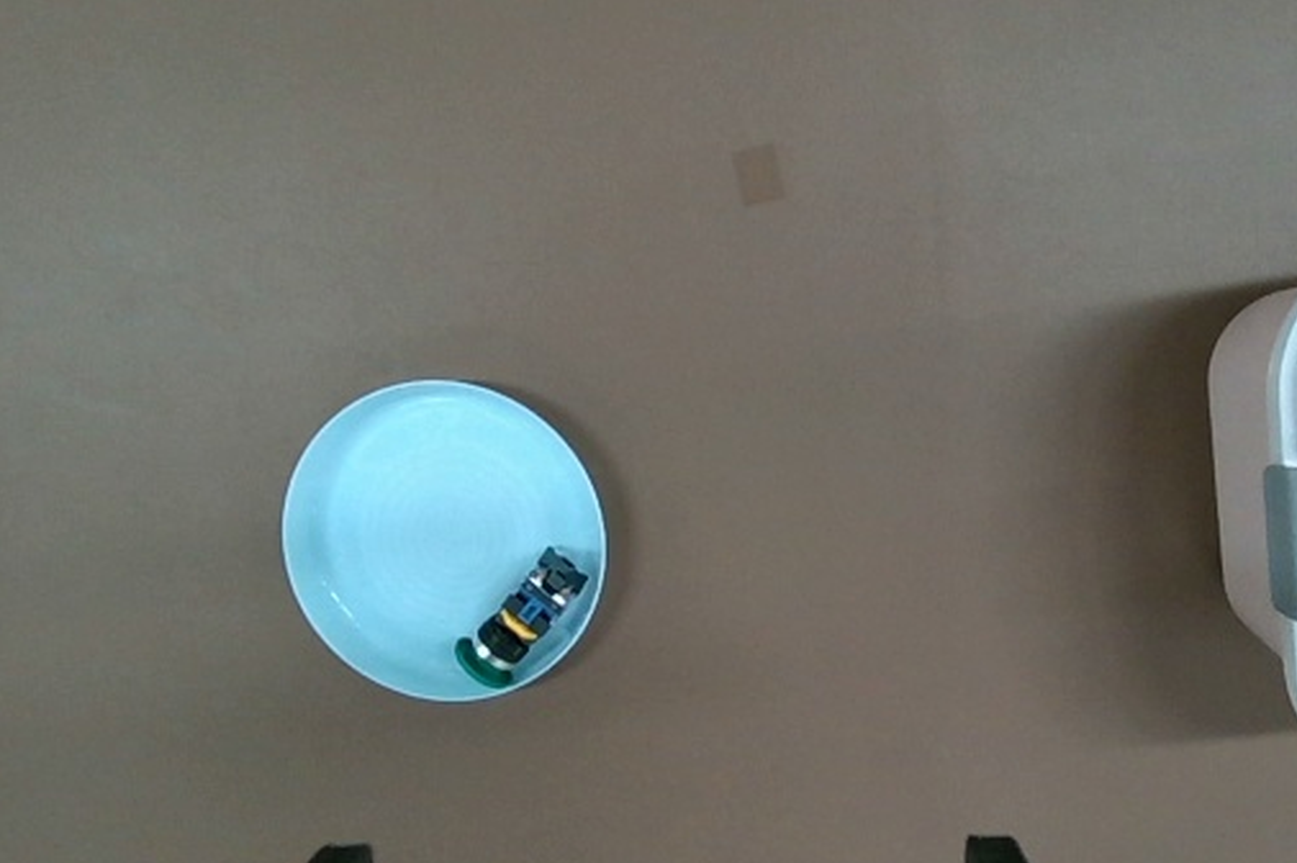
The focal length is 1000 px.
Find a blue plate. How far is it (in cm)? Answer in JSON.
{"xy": [432, 494], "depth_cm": 57.0}
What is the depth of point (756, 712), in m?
0.58
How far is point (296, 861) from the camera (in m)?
0.61
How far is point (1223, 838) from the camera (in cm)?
58.3
